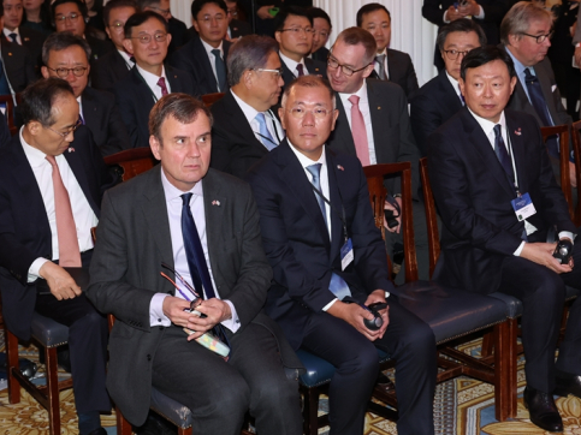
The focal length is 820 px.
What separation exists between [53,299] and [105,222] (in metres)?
0.65

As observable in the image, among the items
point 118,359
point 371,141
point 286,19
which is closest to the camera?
point 118,359

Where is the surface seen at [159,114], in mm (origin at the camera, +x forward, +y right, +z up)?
(2689, -427, 335)

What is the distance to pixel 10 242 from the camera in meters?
3.11

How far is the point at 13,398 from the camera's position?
137 inches

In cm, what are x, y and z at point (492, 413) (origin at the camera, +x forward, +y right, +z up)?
(332, 81, -79)

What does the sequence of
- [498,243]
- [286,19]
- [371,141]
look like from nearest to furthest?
[498,243] < [371,141] < [286,19]

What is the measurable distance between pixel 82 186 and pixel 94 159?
0.51 feet

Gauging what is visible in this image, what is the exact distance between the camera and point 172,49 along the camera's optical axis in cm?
711

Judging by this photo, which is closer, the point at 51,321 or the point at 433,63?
the point at 51,321

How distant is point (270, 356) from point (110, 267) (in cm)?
58

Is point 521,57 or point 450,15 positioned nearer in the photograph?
point 521,57

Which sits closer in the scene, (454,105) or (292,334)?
(292,334)

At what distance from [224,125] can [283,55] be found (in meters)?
1.43

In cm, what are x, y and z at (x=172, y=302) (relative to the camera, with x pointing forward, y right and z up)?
(251, -36, -26)

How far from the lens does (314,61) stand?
17.0 ft

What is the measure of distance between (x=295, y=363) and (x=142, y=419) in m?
0.51

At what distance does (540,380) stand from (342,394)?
3.13ft

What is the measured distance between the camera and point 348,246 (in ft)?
10.1

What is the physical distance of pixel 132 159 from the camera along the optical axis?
3.56 m

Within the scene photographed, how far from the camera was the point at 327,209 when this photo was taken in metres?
3.04

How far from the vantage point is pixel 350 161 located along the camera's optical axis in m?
3.13

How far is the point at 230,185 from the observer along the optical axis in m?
2.78
